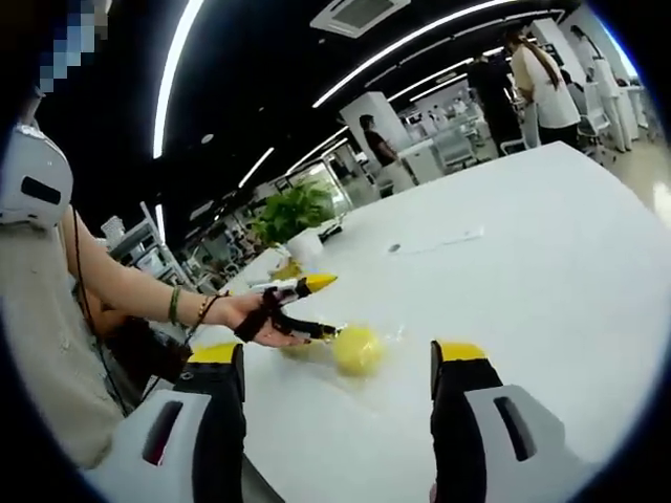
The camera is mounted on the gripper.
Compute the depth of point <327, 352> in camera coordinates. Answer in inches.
~15.1 in
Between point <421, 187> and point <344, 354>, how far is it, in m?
~0.927 m
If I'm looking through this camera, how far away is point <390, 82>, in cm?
~480.5 cm
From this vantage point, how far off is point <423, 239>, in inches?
~22.1 in
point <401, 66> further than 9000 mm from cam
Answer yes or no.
no
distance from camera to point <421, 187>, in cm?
~100.3 cm
